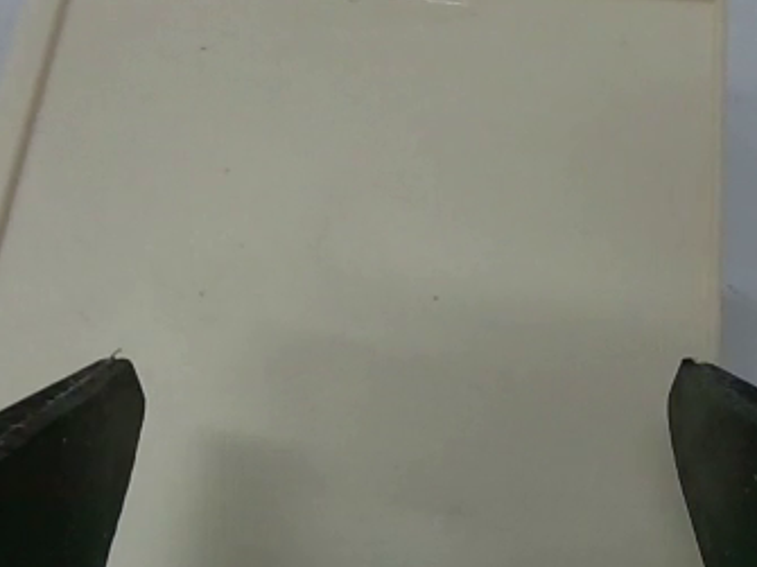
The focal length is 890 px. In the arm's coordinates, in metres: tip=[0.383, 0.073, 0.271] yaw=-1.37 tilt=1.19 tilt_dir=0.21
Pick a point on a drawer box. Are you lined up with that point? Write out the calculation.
Drawer box: at (362, 349)
Spot straight below the gripper: (406, 413)
Gap right in the picture ≈ -0.008 m
Gap up in the picture ≈ 0.014 m
Picture right, in the arm's axes = (cos(yaw), sin(yaw)) = (cos(-1.37), sin(-1.37)) = (0.199, -0.980)
Picture up, in the arm's axes = (-sin(yaw), cos(yaw)) = (0.980, 0.199)
Move = gap right * picture right + gap up * picture up = -0.008 * (0.199, -0.980) + 0.014 * (0.980, 0.199) = (0.012, 0.011) m
Goal = tip + move = (0.383, 0.073) + (0.012, 0.011) = (0.395, 0.084) m
Distance to move = sqrt(0.012^2 + 0.011^2) = 0.016 m
Lined up (within 0.02 m)? 0.016 < 0.02, so yes
